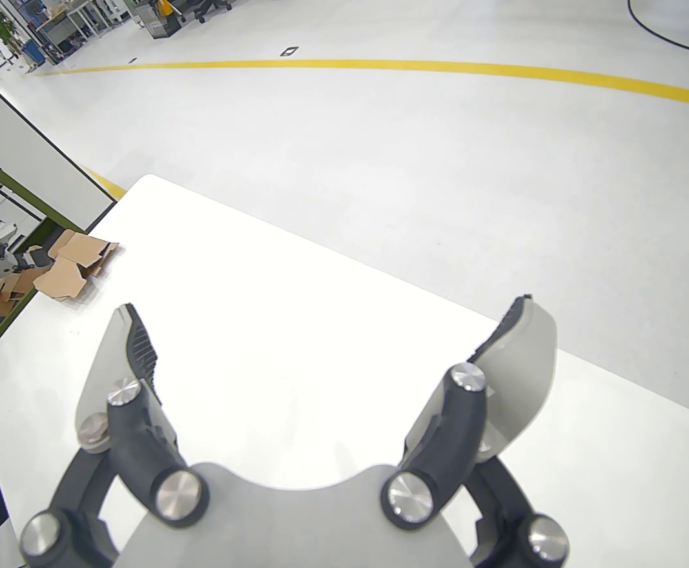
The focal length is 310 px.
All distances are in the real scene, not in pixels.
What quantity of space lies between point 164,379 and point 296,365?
0.201 m

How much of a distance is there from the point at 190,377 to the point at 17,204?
1607 mm

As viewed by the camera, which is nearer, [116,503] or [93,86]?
[116,503]

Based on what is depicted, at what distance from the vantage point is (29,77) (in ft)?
13.167

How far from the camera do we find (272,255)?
45.9 centimetres

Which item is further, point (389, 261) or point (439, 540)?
point (389, 261)

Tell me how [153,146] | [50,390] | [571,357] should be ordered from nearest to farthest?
1. [571,357]
2. [50,390]
3. [153,146]

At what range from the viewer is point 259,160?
1612 mm

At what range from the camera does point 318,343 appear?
0.378m

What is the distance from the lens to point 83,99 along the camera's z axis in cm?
284.7

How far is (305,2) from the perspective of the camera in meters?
2.560

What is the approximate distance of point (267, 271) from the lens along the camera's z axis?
44.8cm

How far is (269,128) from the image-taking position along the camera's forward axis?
68.32 inches

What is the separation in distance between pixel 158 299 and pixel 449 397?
0.522 meters

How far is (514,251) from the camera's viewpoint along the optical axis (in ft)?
3.461

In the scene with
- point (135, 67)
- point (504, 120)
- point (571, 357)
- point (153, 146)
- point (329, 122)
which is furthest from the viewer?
point (135, 67)

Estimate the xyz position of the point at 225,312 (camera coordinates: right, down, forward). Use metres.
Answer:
(-0.177, 0.041, 0.432)

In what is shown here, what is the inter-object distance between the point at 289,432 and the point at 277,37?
9.736ft

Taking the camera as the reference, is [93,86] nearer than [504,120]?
No

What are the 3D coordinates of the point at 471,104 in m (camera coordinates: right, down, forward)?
(0.588, -0.838, 1.453)

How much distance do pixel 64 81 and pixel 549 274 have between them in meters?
5.669

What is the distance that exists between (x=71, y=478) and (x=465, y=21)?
253.8cm

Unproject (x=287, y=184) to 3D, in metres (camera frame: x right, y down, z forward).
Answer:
(-0.285, -0.484, 1.470)
